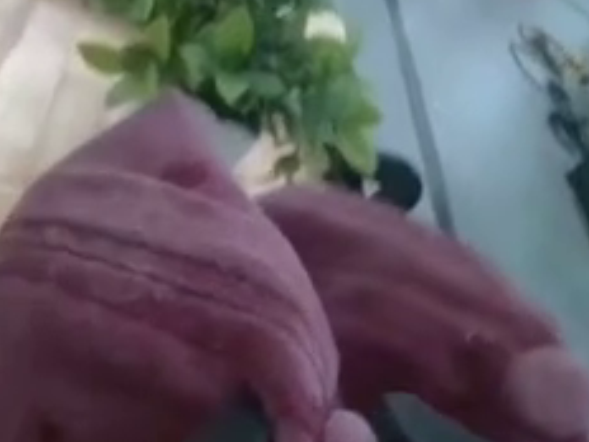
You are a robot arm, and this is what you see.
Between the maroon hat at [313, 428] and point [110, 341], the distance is 3 cm.
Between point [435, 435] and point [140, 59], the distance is 30 cm.
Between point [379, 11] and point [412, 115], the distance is 62 cm.
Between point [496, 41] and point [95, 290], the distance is 423 cm.
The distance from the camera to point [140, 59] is 37 cm.
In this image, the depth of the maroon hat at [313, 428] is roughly 9 cm.
